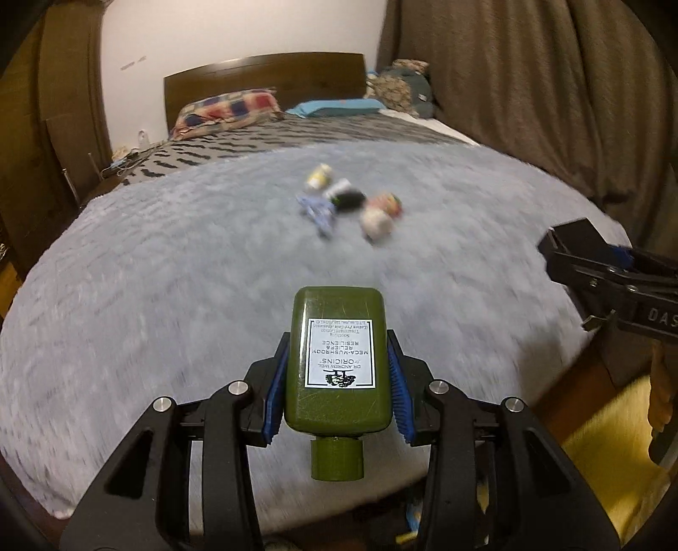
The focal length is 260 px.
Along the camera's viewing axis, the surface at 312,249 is 298 mm out.
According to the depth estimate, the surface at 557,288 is 238 mm from the camera.
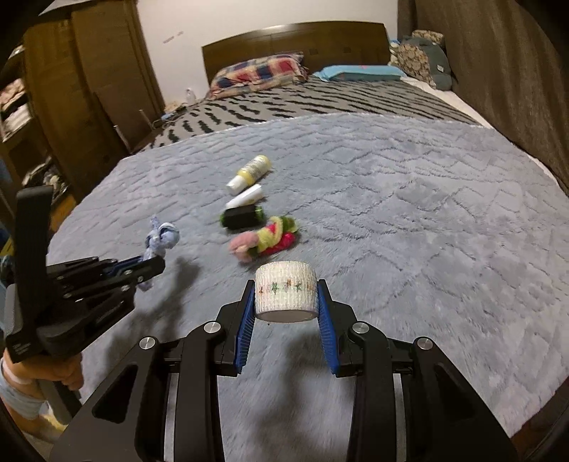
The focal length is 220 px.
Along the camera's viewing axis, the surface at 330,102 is 686 mm out.
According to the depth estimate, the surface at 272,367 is 148 mm from the camera.
